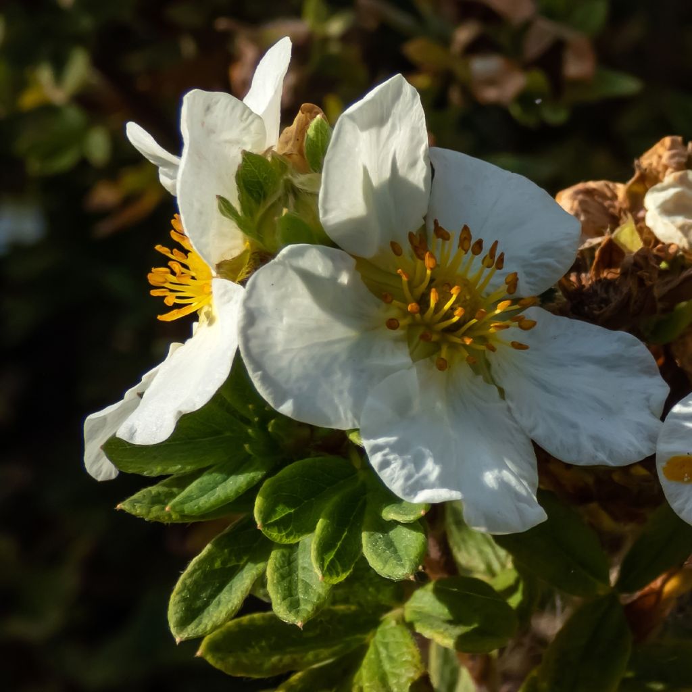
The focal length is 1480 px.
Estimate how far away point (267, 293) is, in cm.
10.1
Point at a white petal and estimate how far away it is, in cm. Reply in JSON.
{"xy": [377, 170], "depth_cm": 10.8}
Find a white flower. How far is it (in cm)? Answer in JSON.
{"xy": [443, 324], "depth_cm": 11.1}
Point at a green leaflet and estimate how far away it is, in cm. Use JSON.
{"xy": [285, 642], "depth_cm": 11.6}
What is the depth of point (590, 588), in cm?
11.7
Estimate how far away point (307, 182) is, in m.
0.107
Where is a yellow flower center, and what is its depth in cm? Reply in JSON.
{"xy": [453, 299], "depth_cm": 11.1}
